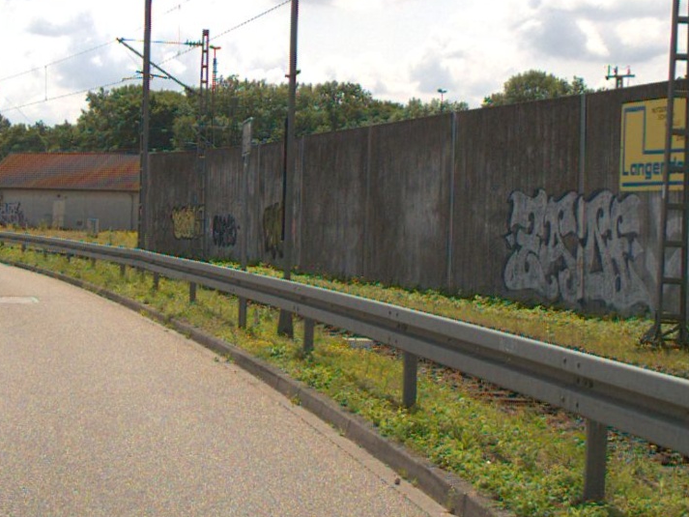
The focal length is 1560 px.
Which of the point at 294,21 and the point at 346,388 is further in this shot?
the point at 294,21

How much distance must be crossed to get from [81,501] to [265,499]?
3.29 feet

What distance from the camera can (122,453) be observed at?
10.1 metres

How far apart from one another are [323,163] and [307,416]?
33.6 m

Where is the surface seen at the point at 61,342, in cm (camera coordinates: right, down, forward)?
(-340, 98, 1860)

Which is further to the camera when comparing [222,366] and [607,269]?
[607,269]

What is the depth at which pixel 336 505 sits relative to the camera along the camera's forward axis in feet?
27.7

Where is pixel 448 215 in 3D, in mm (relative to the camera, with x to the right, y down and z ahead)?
(2373, -954, 36377)

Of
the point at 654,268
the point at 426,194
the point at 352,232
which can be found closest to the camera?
the point at 654,268

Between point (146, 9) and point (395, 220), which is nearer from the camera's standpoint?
point (146, 9)

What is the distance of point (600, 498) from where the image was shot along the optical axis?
8.20 meters

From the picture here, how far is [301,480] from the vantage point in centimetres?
920

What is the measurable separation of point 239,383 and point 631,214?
1557cm

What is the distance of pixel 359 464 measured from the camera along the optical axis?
9.93 m

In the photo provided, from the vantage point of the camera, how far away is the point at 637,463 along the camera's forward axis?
1008 cm

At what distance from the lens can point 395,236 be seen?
39.7 metres

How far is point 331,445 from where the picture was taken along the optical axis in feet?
35.0

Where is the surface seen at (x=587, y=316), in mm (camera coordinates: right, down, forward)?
(4395, 1008, 29453)

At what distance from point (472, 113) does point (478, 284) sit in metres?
3.67

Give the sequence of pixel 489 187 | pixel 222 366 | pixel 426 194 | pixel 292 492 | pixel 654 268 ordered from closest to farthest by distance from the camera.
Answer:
pixel 292 492
pixel 222 366
pixel 654 268
pixel 489 187
pixel 426 194

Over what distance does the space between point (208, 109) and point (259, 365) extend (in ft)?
126

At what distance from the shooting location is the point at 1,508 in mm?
8111

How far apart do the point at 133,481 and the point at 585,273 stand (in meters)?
22.1
